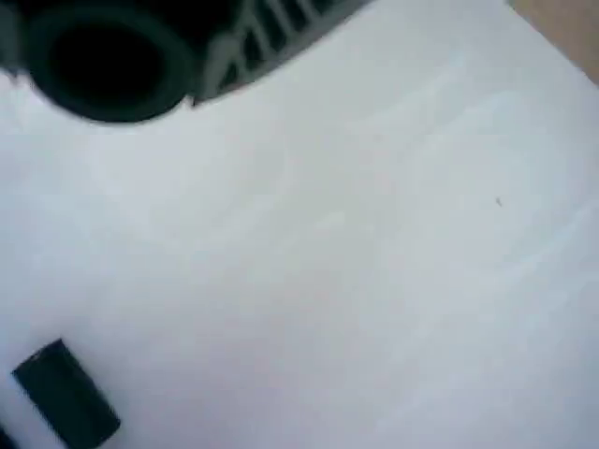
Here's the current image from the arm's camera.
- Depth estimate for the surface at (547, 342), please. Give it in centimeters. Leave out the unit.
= 32.3
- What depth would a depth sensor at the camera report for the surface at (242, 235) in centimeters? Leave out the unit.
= 30.8
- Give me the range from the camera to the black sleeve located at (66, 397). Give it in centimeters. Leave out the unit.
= 27.2
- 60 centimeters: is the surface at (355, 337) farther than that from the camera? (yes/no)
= no
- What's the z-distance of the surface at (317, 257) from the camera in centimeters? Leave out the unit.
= 31.2
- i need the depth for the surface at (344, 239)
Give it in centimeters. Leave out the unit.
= 31.7
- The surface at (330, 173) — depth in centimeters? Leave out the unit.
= 32.4
